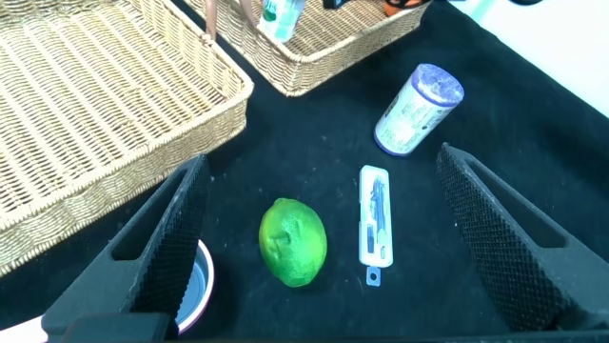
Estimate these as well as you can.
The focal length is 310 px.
(1) Please work out how wide the green fruit located at column 292, row 239 is. Use inches. Answer in JSON.
Solution: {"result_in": 2.8}
(2) Please report the distance between the lens and the bottle located at column 278, row 22. Use inches. Answer in JSON.
Solution: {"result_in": 16.1}
(3) If I drew a straight line from the green fruit located at column 292, row 239 to the bottle located at column 278, row 22, how long would it be in inches? Answer in JSON.
Solution: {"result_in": 11.5}
